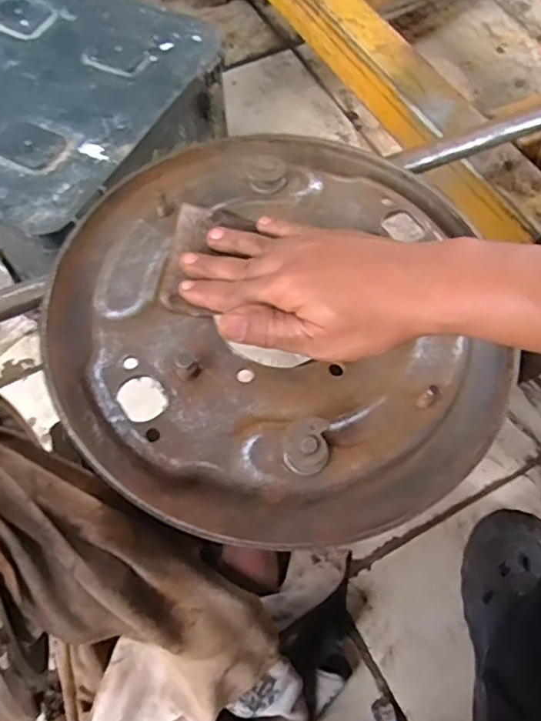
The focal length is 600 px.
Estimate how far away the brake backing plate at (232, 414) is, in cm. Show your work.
Edges: (41, 353), (517, 353)
Real size ≈ 31.3 cm
Size in the image = 517 - 41 = 476 px
Distance from the camera = focal length × real size / size in the image = 600 × 31.3 / 476 = 39.5 cm
